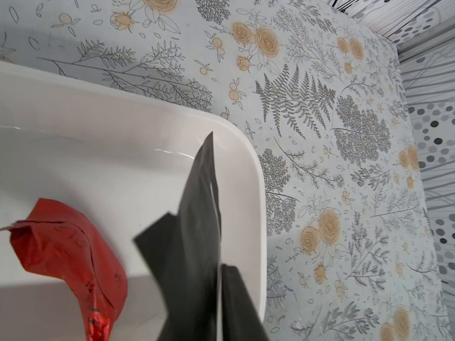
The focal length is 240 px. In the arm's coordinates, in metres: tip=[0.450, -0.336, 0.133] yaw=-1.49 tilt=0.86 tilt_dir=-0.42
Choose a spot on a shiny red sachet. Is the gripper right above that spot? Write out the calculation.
Shiny red sachet: at (61, 248)
Spot straight below the gripper: (139, 244)
Gap right in the image ≈ -0.054 m
Gap up in the image ≈ 0.006 m
Image right, in the arm's axes = (cos(yaw), sin(yaw)) = (cos(-1.49), sin(-1.49)) = (0.081, -0.997)
Image up, in the arm's axes = (-sin(yaw), cos(yaw)) = (0.997, 0.081)
Move = gap right × image right + gap up × image up = -0.054 × (0.081, -0.997) + 0.006 × (0.997, 0.081) = (0.002, 0.054) m
Target = tip + move = (0.450, -0.336) + (0.002, 0.054) = (0.452, -0.282) m
Length of the move = √(0.002² + 0.054²) = 0.054 m
Lined up (within 0.02 m)? 0.054 ≥ 0.02, so no
